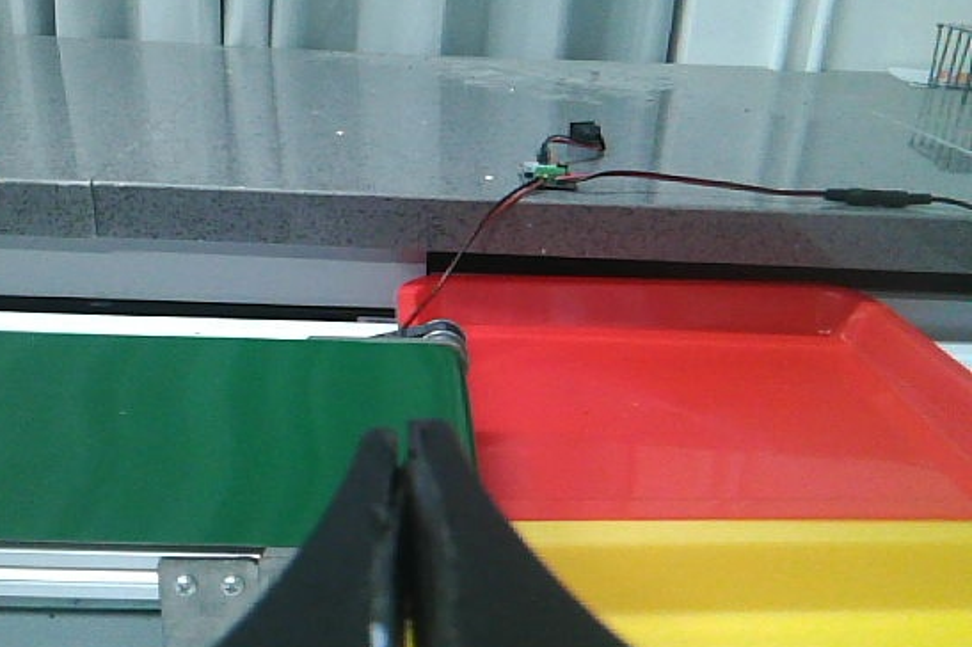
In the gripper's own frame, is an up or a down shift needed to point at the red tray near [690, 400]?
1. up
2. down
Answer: 2. down
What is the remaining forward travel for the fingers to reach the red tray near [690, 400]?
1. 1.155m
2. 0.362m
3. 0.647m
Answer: 2. 0.362m
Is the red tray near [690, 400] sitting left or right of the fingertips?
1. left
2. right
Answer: 2. right
